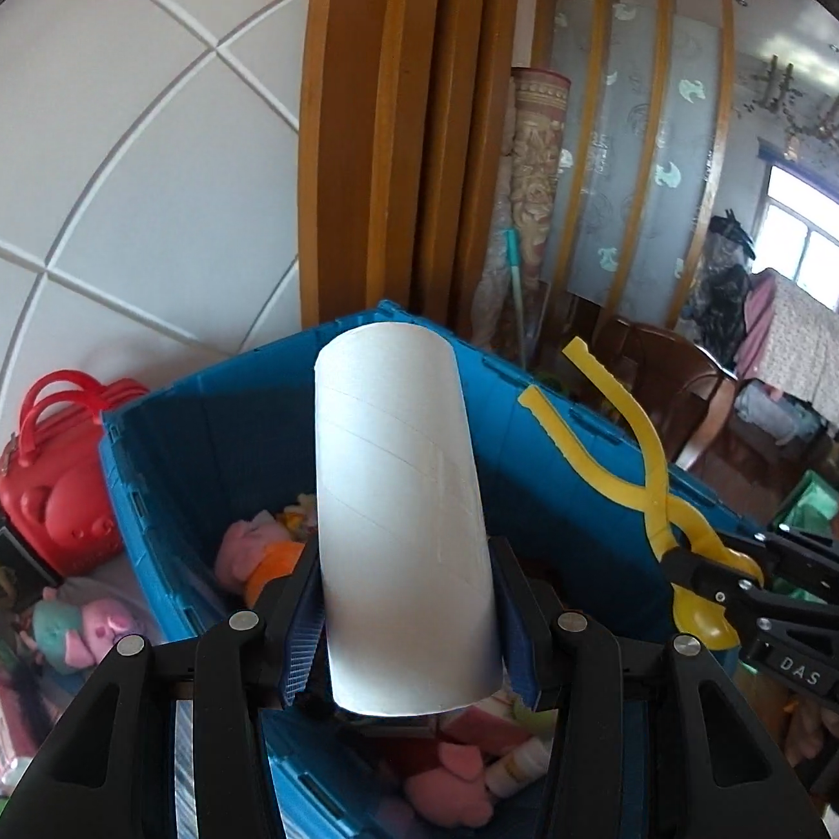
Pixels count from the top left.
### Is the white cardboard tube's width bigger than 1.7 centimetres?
yes

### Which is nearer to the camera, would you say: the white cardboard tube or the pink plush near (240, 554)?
Weighing the white cardboard tube against the pink plush near (240, 554) for camera distance, the nearer is the white cardboard tube.

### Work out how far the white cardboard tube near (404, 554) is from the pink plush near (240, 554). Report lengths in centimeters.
The segment joining the white cardboard tube near (404, 554) and the pink plush near (240, 554) has a length of 39.3 centimetres.

